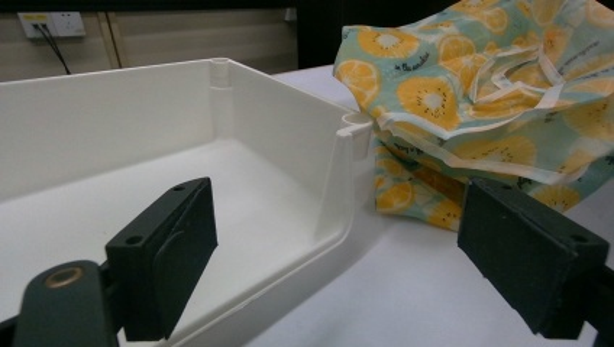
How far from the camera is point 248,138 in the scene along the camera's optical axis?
0.309 metres

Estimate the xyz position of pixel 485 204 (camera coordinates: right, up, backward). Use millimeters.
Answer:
(49, -9, -84)

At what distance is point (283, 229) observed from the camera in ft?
0.749

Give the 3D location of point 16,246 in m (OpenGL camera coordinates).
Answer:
(-0.187, -0.048, -0.201)

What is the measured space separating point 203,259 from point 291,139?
181mm

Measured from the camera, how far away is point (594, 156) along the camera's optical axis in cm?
16.1

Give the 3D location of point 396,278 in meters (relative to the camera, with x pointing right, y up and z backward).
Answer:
(0.057, -0.067, -0.198)

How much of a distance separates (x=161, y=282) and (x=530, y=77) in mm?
279

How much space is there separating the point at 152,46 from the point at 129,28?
0.114m

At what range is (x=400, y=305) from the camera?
0.597ft

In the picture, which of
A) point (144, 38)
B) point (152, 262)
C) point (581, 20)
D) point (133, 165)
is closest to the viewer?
point (152, 262)

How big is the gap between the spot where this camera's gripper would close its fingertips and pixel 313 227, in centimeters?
12.3

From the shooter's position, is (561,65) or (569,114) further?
(561,65)

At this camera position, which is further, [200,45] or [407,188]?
[200,45]

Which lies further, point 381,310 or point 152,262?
point 381,310

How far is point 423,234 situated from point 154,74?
0.257 meters

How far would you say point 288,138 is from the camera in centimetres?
26.1

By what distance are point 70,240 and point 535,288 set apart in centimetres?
25.1

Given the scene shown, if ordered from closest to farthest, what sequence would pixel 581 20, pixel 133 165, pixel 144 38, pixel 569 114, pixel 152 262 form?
pixel 152 262
pixel 569 114
pixel 581 20
pixel 133 165
pixel 144 38

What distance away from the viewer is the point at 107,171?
0.891 feet

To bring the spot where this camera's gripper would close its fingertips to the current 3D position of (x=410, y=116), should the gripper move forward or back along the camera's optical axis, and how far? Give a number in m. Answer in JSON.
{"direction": "forward", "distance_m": 0.068}

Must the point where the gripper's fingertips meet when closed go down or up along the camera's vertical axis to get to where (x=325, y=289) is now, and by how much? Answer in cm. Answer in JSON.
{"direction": "down", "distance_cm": 6.4}

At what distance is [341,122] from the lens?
20.8 centimetres

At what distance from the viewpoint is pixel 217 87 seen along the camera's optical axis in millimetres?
302

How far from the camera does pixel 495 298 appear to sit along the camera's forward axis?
18.8 cm

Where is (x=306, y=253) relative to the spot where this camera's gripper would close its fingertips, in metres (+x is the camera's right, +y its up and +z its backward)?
(-0.010, -0.036, -0.051)
